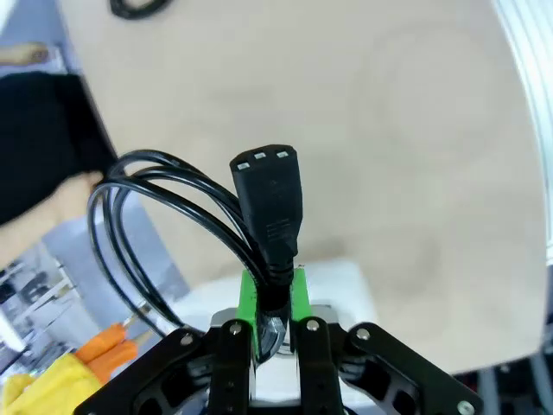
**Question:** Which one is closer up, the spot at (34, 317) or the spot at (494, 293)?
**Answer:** the spot at (494, 293)

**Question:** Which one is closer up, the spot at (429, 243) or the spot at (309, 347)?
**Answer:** the spot at (309, 347)

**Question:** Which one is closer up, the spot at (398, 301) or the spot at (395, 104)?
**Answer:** the spot at (395, 104)

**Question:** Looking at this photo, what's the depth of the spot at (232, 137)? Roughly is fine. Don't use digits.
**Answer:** sixteen inches

